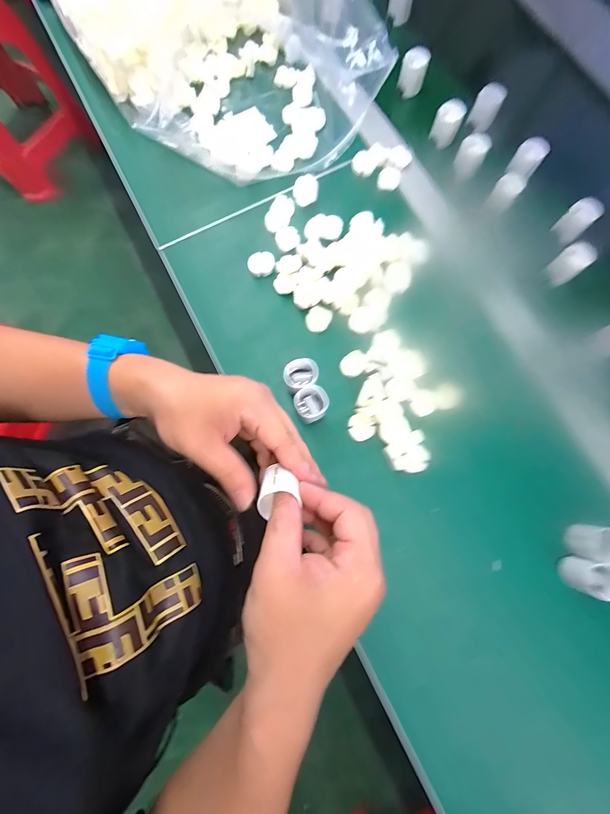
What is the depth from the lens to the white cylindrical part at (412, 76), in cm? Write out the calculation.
Edges: (420, 46), (404, 98)
Real span parallel to the image plane ~ 7.2 cm
Span in pixels = sqrt((420 - 404)**2 + (98 - 46)**2) = 54 px
Focal length ~ 350 px
Distance from the camera = focal length * real span / span in pixels = 350 * 7.2 / 54 = 46.7 cm
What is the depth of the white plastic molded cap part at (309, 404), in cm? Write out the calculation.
Edges: (301, 388), (318, 420)
Real span parallel to the image plane ~ 3.7 cm
Span in pixels = sqrt((318 - 301)**2 + (420 - 388)**2) = 36 px
Distance from the camera = focal length * real span / span in pixels = 350 * 3.7 / 36 = 36.0 cm
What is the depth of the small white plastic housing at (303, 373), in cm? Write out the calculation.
Edges: (284, 381), (317, 365)
Real span parallel to the image plane ~ 3.8 cm
Span in pixels = sqrt((317 - 284)**2 + (381 - 365)**2) = 37 px
Distance from the camera = focal length * real span / span in pixels = 350 * 3.8 / 37 = 35.9 cm
